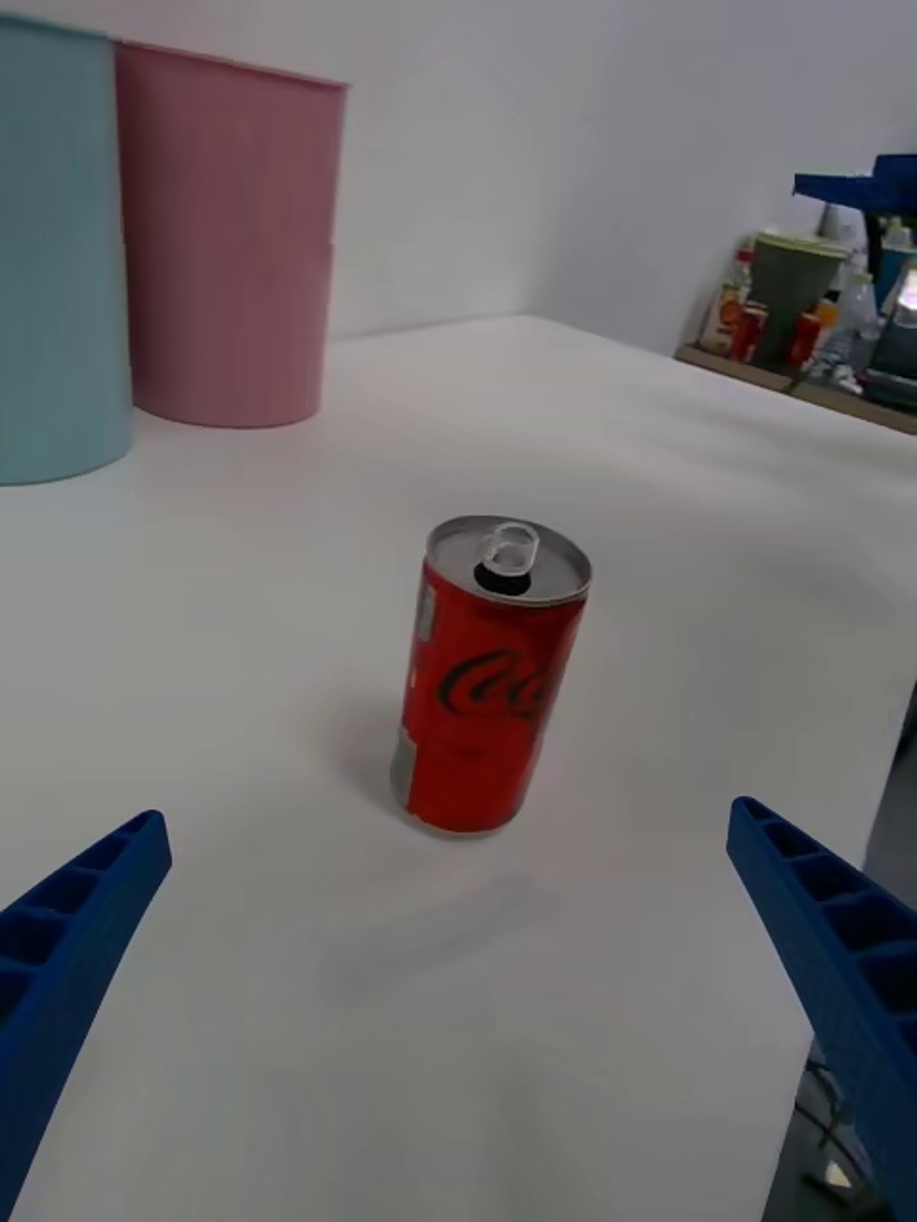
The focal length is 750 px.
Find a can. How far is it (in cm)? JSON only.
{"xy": [486, 678], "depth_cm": 22.6}
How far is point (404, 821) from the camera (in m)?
0.27
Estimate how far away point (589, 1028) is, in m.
0.21
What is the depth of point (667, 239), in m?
1.28
